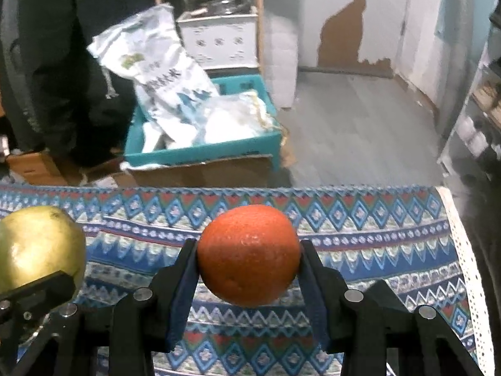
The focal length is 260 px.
Query: Confirm or deny: the orange-red fruit at (x=250, y=248) is wider than 0.072 m. Reply YES or NO.
Result: NO
Query: What's the distance from my viewpoint to the orange-red fruit at (x=250, y=248) in m?
Result: 0.097 m
Query: At what distance from the camera does the shoe rack at (x=461, y=161) appear in m?
Result: 0.832 m
